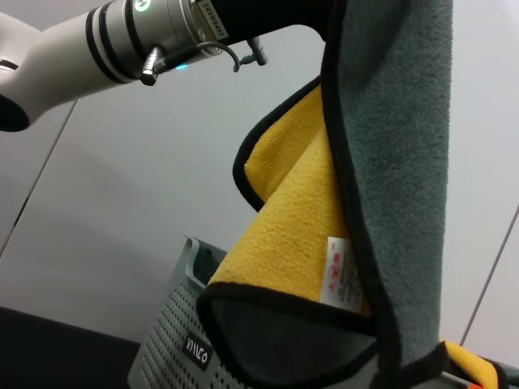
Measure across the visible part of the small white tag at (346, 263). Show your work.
Real span ≈ 2.7 cm
Endpoints: (340, 308), (350, 240)
Apparent span = sqrt((350 - 340)^2 + (308 - 240)^2) = 69 px
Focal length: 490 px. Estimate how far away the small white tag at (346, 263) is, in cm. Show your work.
Distance from the camera = focal length * real span / apparent span = 490 * 2.7 / 69 = 19.2 cm
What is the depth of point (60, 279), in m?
0.672
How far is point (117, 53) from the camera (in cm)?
33.3
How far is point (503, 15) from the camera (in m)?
0.713
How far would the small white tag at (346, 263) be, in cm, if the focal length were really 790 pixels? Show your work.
Distance from the camera = focal length * real span / apparent span = 790 * 2.7 / 69 = 30.9 cm
